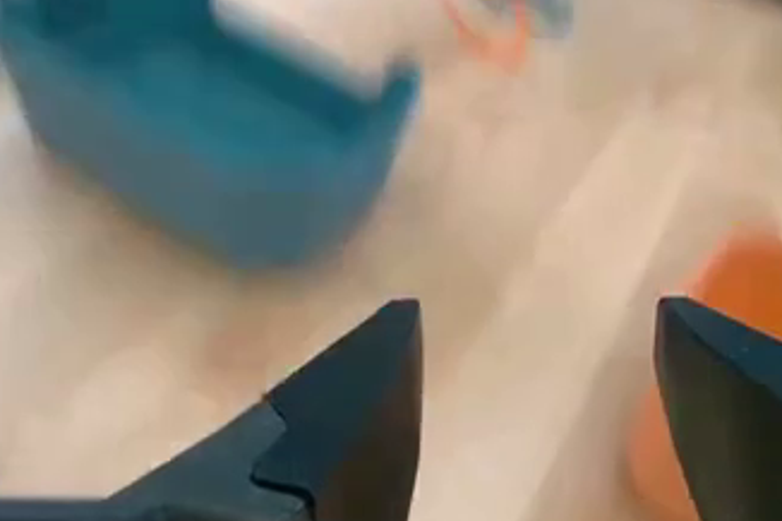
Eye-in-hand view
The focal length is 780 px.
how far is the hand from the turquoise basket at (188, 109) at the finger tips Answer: 0.276 meters
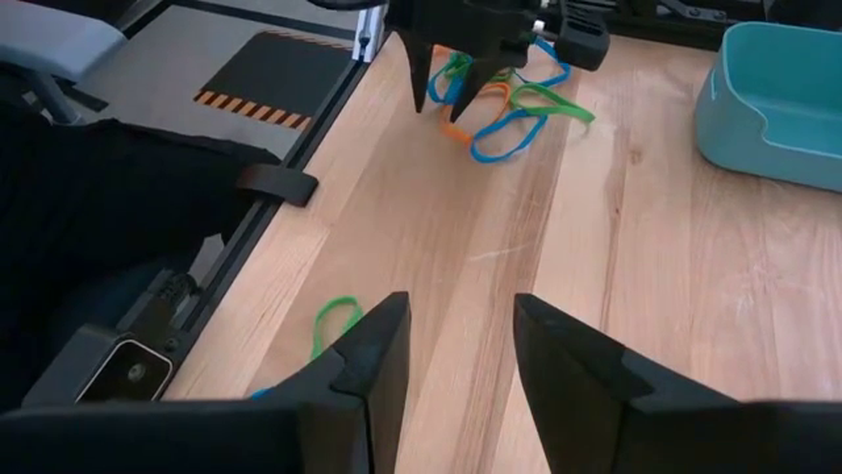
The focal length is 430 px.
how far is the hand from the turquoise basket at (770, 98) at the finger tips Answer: 0.384 meters
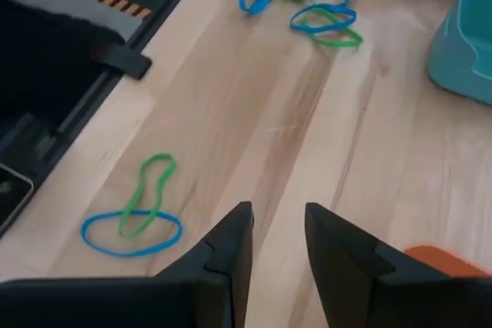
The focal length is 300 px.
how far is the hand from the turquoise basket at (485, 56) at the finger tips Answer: 0.365 meters
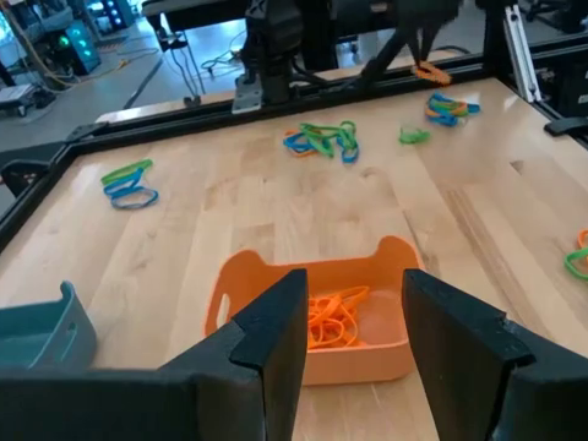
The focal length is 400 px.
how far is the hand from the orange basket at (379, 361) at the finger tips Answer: 0.161 meters
